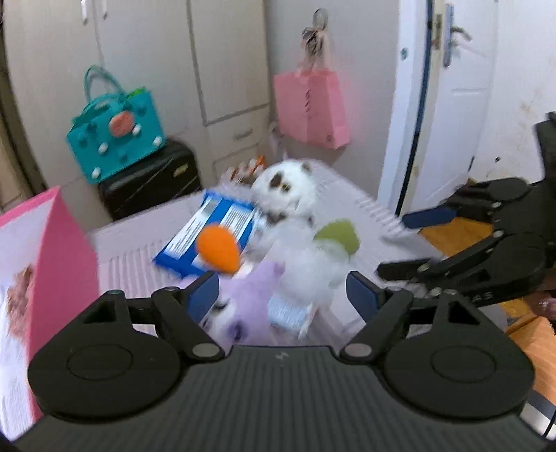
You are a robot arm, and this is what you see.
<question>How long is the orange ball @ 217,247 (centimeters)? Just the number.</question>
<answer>4.9</answer>
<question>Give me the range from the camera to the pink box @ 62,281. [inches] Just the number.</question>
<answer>6.0</answer>
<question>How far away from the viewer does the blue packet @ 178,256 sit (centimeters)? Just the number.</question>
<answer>24.9</answer>
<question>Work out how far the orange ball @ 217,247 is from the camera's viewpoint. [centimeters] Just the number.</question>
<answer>22.6</answer>
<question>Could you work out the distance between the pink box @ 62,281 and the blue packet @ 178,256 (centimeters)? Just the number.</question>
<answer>12.3</answer>
